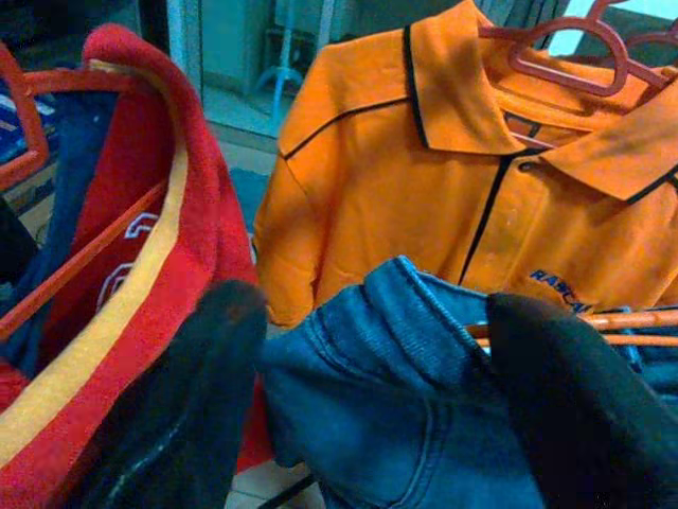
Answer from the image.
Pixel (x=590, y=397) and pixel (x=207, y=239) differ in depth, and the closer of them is pixel (x=590, y=397).
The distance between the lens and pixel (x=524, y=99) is 12 in.
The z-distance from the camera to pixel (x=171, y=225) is 9 in.
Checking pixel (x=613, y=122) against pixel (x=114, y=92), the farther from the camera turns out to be pixel (x=613, y=122).
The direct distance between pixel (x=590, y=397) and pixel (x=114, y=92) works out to 9 in.
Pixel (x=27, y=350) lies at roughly 7 in from the camera.
